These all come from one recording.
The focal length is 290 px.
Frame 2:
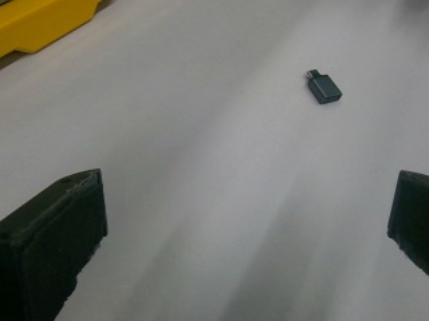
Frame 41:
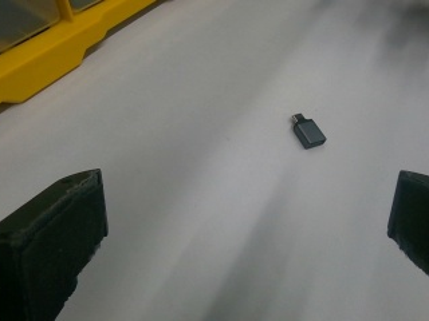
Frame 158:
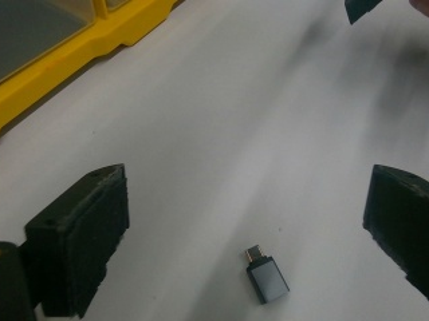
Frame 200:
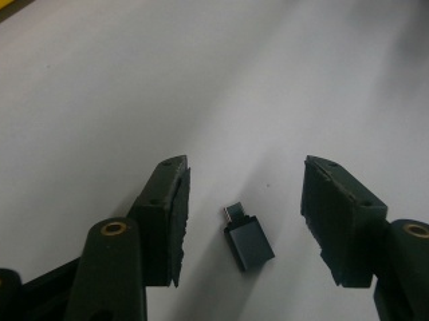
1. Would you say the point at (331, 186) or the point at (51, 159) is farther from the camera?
point at (51, 159)
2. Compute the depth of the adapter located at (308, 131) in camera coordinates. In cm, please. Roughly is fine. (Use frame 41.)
19
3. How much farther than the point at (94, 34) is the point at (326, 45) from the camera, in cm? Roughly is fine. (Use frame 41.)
6
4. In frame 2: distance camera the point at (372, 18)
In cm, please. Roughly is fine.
25
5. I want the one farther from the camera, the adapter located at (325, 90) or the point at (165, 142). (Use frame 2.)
adapter located at (325, 90)
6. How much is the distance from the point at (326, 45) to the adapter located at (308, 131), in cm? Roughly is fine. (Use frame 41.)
12
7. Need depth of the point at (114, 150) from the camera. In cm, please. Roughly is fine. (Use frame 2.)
15
